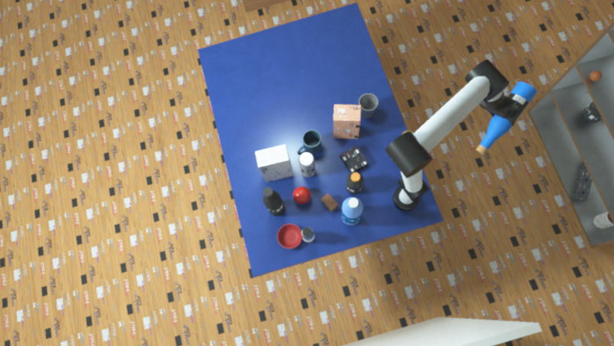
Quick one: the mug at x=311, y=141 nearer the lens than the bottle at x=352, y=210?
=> no
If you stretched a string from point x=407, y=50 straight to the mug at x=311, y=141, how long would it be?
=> 3.9 feet
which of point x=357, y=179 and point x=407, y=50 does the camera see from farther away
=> point x=407, y=50
